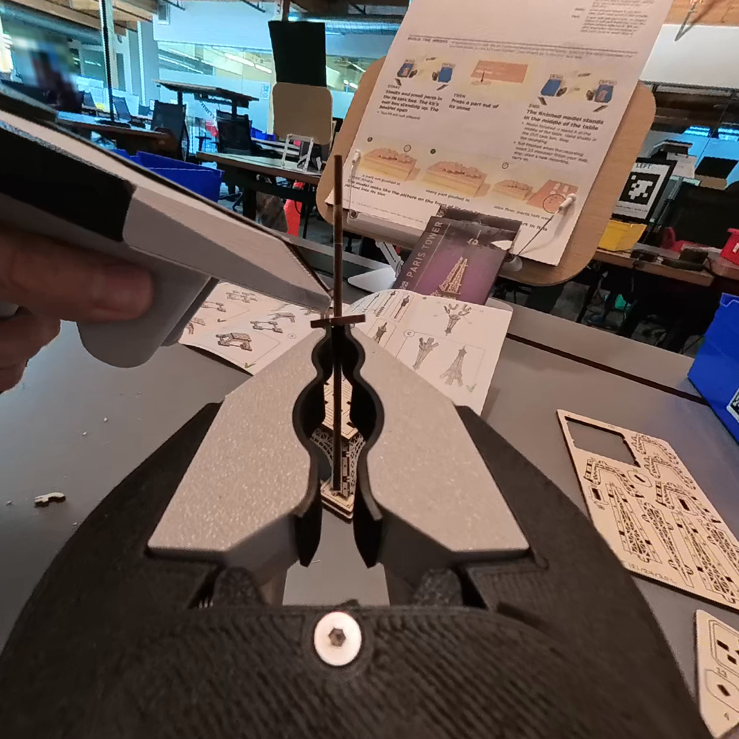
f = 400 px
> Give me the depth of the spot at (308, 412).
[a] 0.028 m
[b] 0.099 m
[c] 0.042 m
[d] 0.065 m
b
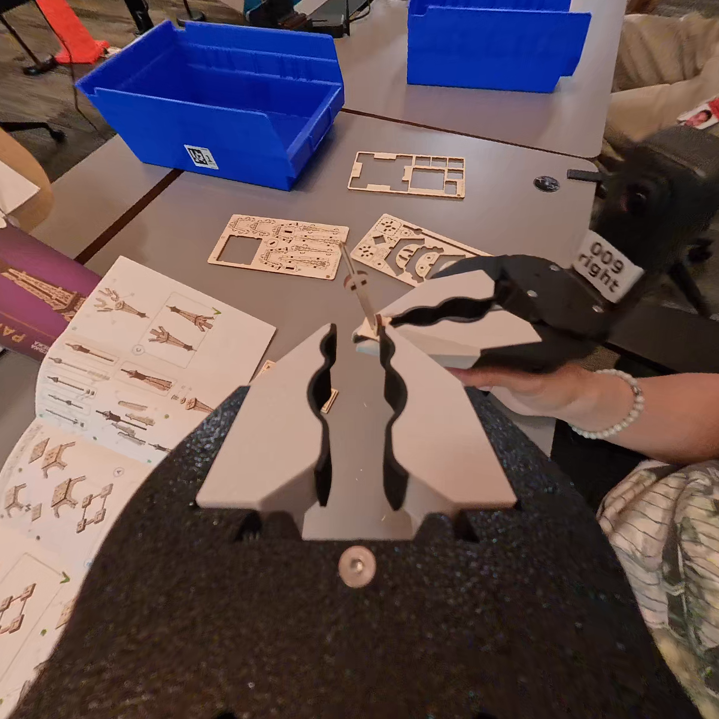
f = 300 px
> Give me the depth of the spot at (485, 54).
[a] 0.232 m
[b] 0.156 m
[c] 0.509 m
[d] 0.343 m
c
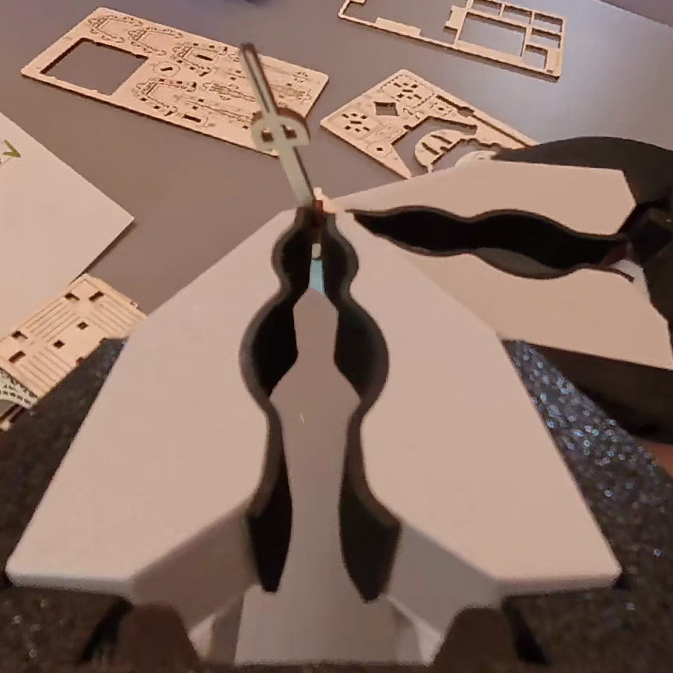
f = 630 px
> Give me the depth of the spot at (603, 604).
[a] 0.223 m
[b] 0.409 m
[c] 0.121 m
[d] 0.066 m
d
